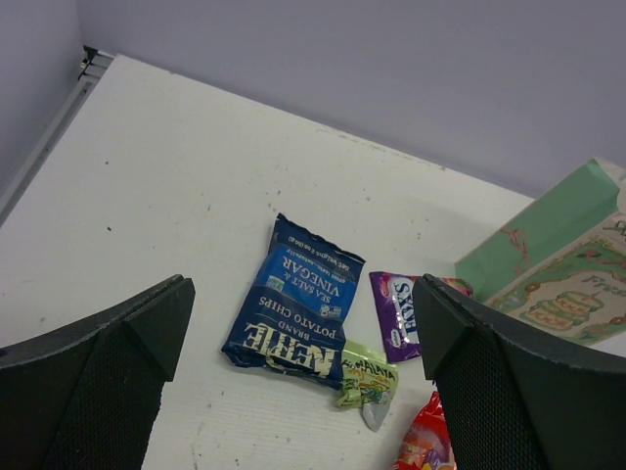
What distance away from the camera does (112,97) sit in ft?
1.924

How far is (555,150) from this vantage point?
812 millimetres

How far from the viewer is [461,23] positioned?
60.3 centimetres

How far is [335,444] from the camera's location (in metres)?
0.427

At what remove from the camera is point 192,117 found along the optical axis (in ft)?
2.050

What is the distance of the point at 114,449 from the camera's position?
0.309 ft

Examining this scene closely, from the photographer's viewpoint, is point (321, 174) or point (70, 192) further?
point (321, 174)

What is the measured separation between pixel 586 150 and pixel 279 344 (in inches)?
31.10

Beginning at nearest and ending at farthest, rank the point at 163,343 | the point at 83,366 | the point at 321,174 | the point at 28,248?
the point at 83,366 < the point at 163,343 < the point at 28,248 < the point at 321,174

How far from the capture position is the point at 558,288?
50.9 centimetres

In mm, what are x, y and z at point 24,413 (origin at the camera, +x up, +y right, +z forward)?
(-31, -51, 66)

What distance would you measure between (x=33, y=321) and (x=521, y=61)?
797 millimetres

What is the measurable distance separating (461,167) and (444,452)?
60.8 centimetres

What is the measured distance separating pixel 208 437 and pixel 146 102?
0.502 metres

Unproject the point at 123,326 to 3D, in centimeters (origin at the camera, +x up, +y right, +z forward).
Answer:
(-2.3, -5.2, 10.0)

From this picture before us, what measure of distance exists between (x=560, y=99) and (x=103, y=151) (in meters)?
0.792

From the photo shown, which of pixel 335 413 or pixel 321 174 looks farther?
pixel 321 174

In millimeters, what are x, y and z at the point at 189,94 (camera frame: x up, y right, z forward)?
(247, -224, 653)

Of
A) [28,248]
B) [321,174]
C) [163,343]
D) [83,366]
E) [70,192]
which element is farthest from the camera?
[321,174]

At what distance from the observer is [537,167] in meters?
0.852

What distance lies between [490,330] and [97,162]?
558 mm

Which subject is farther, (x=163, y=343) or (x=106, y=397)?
(x=163, y=343)

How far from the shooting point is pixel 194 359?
421 millimetres
